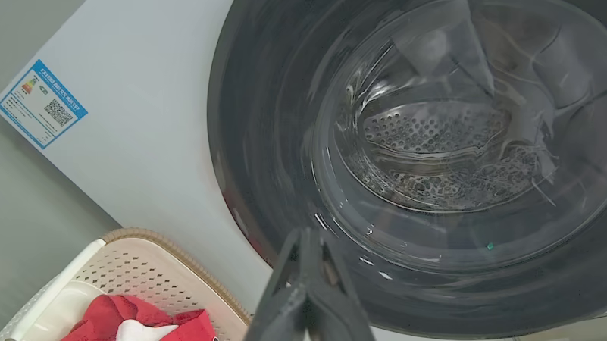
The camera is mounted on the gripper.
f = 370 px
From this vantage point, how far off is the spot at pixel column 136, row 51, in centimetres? 35.5 centimetres
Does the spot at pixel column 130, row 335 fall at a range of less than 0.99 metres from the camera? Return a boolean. true
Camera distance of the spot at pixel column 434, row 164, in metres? 0.410 metres
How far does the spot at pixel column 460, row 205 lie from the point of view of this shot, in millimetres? 428 millimetres
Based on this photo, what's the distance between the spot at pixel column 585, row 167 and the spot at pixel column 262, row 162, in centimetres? 30.6 centimetres
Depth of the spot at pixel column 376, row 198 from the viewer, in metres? 0.435 metres
